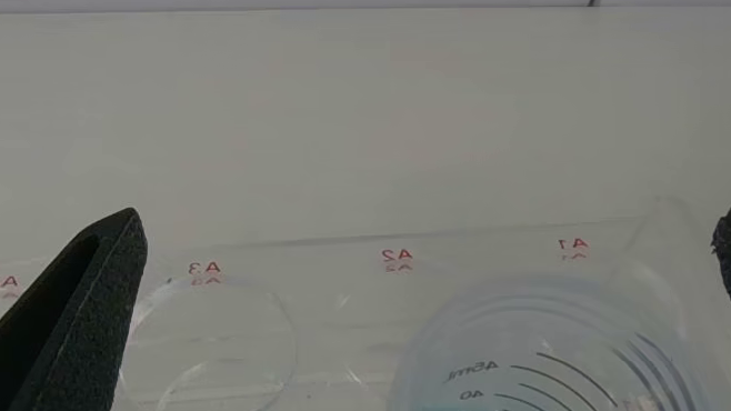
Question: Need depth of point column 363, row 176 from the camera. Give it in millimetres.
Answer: 262 mm

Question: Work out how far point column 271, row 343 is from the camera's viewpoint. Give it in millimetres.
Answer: 211 mm

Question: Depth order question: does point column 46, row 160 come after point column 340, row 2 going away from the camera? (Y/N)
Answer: N

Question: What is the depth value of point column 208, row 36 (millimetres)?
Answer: 307 mm

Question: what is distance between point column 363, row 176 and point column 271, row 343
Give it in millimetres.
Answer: 78 mm

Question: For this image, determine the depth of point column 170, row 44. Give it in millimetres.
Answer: 301 mm

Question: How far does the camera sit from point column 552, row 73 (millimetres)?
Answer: 311 mm

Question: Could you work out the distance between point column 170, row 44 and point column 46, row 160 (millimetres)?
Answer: 75 mm

